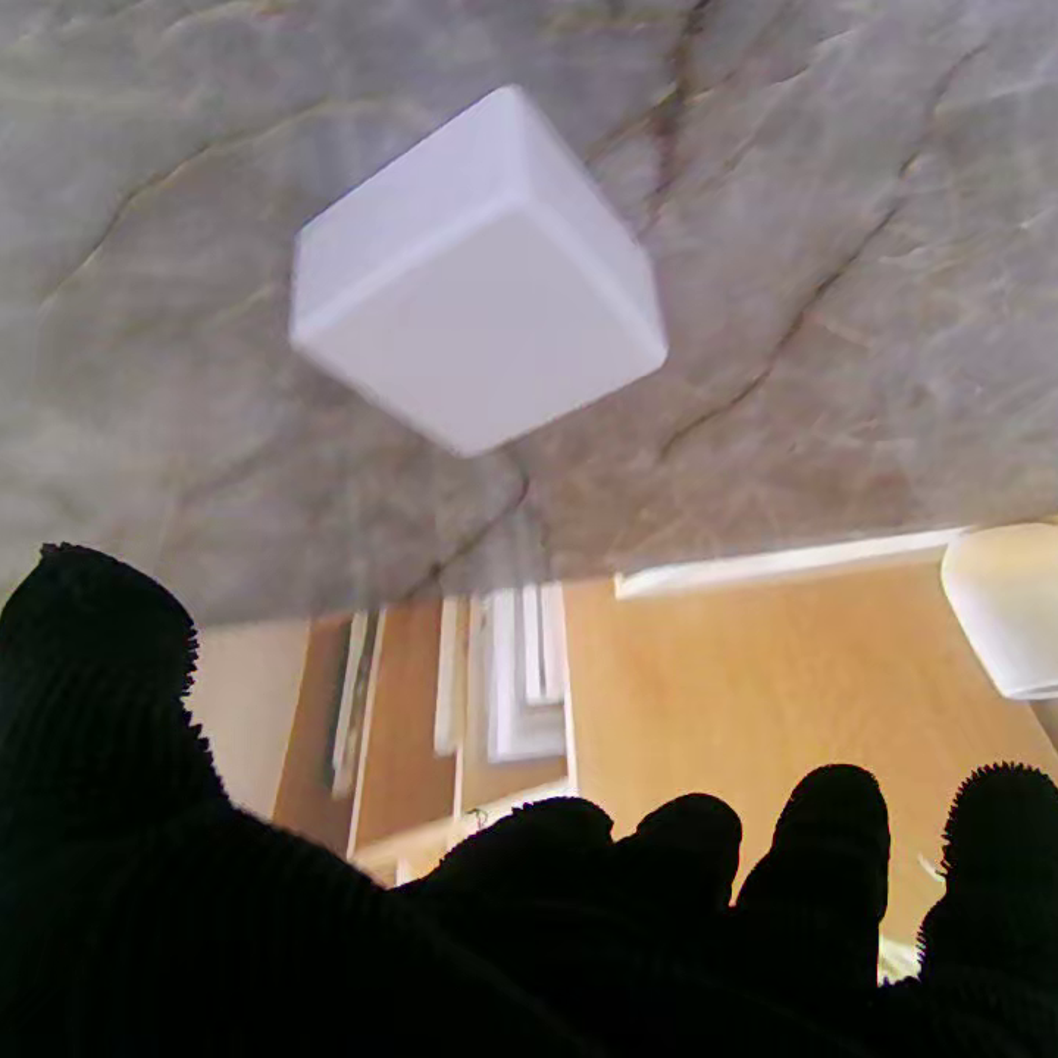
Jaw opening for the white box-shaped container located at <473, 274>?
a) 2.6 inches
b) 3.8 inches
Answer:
a
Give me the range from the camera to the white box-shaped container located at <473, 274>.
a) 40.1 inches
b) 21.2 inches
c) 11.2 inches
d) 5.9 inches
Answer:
d
